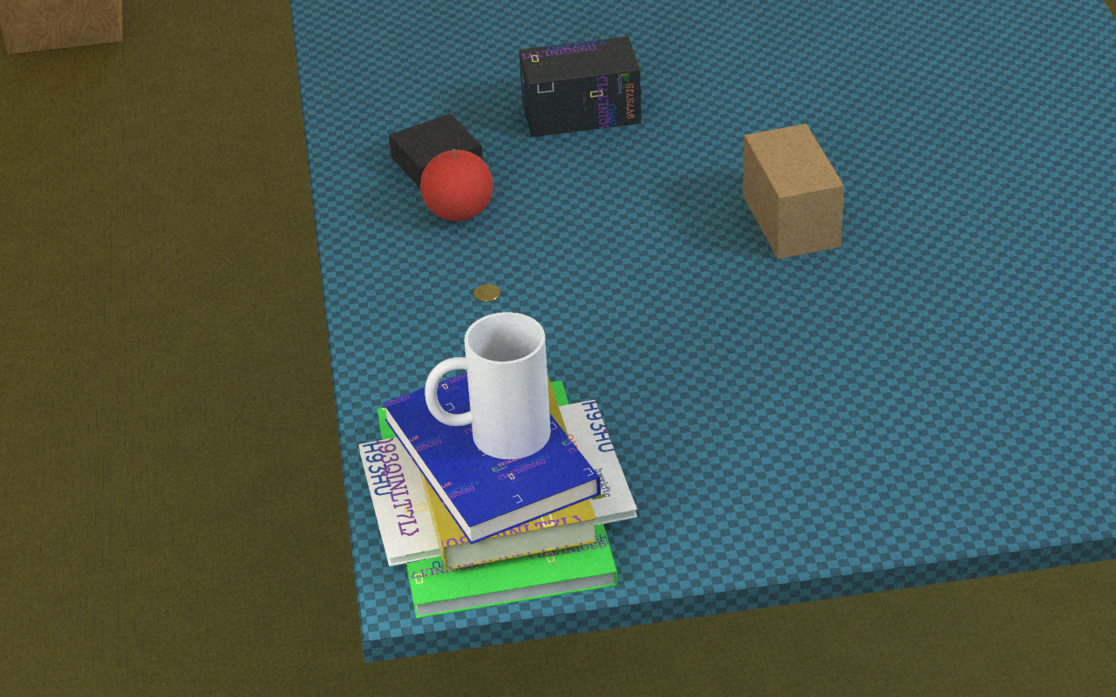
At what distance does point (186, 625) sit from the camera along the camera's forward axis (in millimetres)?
3024

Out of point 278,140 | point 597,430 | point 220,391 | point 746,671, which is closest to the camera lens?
point 597,430

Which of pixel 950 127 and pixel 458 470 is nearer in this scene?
pixel 458 470

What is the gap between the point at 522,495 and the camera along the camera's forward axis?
1866 mm

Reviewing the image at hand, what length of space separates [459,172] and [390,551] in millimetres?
488

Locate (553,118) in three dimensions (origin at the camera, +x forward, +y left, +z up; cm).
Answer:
(237.3, 0.5, 24.0)

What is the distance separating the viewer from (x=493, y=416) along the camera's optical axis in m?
1.872

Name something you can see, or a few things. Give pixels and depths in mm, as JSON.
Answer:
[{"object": "box", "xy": [792, 191], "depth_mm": 2168}]

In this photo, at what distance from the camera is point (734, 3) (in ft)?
8.435

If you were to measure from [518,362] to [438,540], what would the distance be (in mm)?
168

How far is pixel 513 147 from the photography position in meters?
2.372

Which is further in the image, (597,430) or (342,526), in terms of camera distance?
(342,526)

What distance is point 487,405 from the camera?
73.49 inches

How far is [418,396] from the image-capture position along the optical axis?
1965 mm

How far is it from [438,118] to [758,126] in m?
0.334

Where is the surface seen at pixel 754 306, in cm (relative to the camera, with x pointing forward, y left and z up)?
(215.7, -18.6, 4.0)

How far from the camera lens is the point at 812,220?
219.0 centimetres

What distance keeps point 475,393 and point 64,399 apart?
1.656 meters
